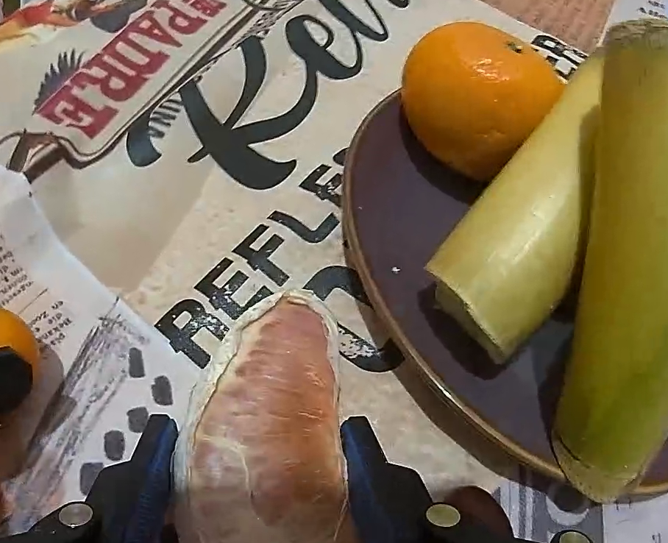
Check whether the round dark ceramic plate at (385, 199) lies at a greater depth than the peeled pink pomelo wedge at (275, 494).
yep
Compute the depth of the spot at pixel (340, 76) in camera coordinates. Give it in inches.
~9 in
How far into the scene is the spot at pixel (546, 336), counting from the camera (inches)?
~5 in
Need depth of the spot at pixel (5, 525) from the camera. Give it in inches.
~4 in
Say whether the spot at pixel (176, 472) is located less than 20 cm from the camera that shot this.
yep
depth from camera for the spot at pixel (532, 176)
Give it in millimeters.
~118 mm
